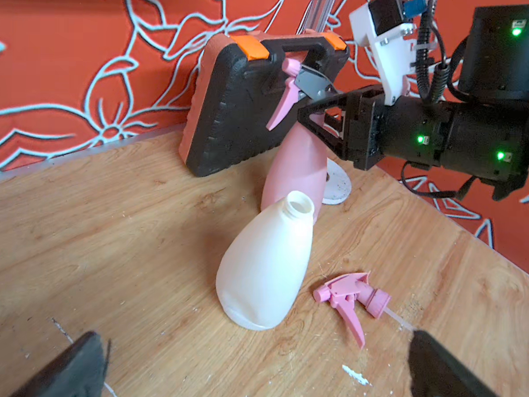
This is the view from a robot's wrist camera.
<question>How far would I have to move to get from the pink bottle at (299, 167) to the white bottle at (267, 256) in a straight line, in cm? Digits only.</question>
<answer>15.2</answer>
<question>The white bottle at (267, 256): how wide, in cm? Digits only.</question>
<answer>7.3</answer>
